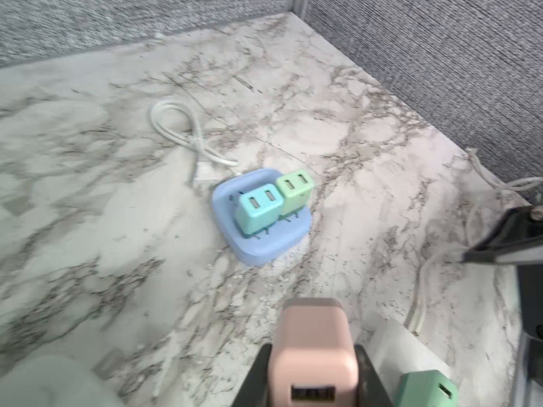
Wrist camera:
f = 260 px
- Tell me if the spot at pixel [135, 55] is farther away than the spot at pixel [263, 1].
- nope
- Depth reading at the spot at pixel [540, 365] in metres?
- The depth is 0.277 m.
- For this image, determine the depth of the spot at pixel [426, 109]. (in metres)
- 0.587 m.
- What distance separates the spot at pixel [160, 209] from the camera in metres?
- Depth: 0.317 m.
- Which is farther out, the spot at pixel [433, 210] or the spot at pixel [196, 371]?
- The spot at pixel [433, 210] is further.
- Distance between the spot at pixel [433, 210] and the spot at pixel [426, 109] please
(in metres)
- Around 0.314 m, point to point.
